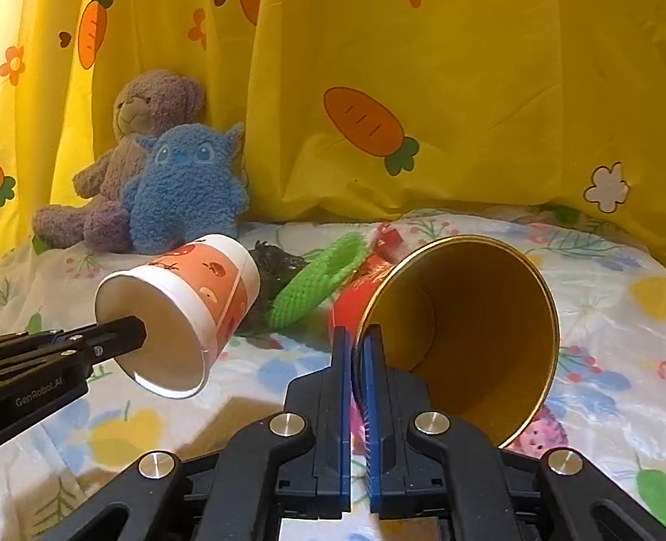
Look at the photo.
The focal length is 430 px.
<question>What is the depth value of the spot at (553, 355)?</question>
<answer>Depth: 12.0cm.</answer>
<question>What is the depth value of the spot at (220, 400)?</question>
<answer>Depth: 32.6cm.</answer>
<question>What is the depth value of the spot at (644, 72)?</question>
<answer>Depth: 40.0cm.</answer>
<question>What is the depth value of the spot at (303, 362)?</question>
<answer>Depth: 36.8cm.</answer>
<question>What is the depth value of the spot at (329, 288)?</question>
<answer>Depth: 34.2cm.</answer>
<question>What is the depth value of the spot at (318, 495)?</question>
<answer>Depth: 6.8cm.</answer>
